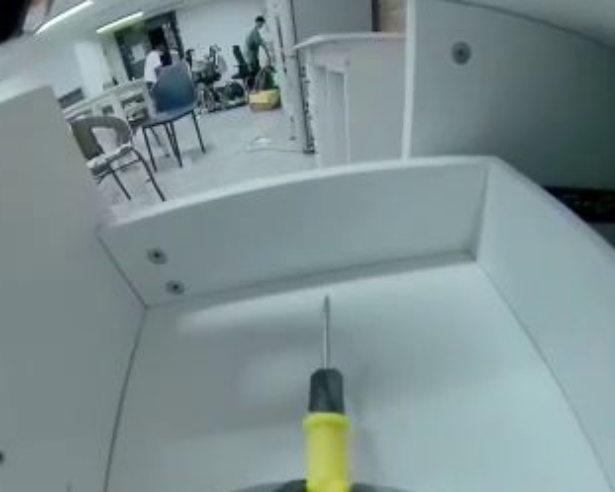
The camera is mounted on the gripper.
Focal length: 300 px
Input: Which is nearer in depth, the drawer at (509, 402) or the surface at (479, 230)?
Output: the drawer at (509, 402)
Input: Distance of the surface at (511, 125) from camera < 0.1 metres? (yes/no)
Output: no
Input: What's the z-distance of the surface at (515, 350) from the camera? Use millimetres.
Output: 158 millimetres
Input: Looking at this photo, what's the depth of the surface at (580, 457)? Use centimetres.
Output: 10 centimetres
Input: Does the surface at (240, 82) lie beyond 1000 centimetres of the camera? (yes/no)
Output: no
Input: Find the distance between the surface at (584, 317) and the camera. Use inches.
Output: 5 inches
